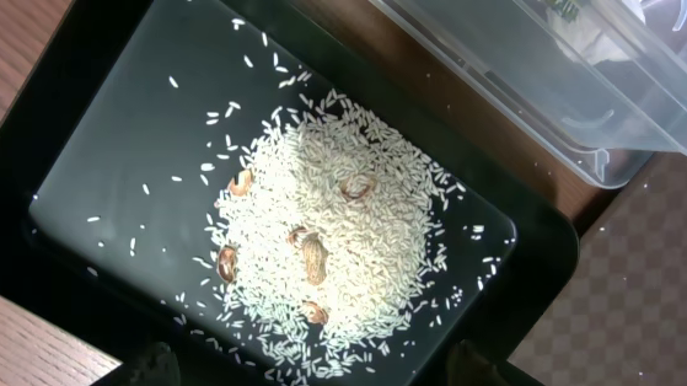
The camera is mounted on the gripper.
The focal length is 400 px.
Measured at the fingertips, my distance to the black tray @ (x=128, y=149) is 6.7 inches.
